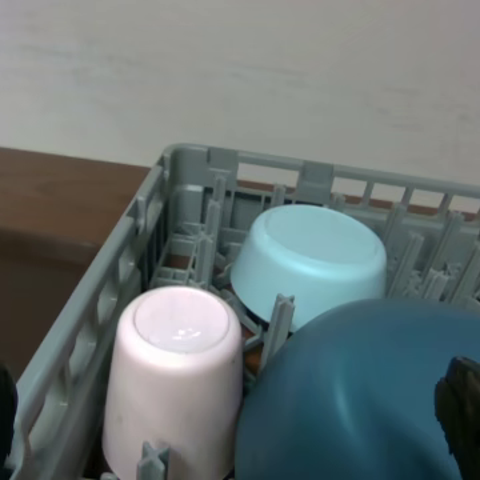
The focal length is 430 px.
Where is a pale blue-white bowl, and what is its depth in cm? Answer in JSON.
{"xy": [311, 255], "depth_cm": 28.3}
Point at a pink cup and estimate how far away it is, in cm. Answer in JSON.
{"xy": [175, 380], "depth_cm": 18.0}
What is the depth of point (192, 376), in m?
0.181
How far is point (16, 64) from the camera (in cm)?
56.7
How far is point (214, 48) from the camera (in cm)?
54.1
